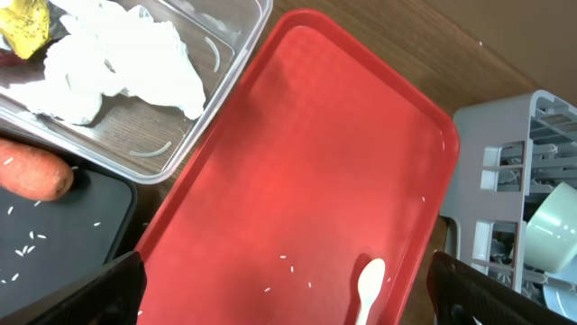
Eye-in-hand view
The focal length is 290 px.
Q1. From the hand camera, give the white spoon's vertical offset from the gripper centerline. I need it in millimeters. Use a full sentence.
A1. The gripper's vertical error to the white spoon, expressed in its own frame, is 205mm down.

Q2. In a straight line, how far is the red tray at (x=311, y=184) from the fingertips in millimeters? Use a full sentence.
A2. The distance separating the red tray from the fingertips is 245mm.

Q3. The white spoon — how far ahead of the fingertips along the approach axis in millimeters? Use a full sentence.
A3. In the gripper's forward direction, the gap from the tips to the white spoon measures 182mm.

Q4. In this picture, the white spoon is left of the gripper or right? Use a full sentence.
A4. The white spoon lies to the gripper's right.

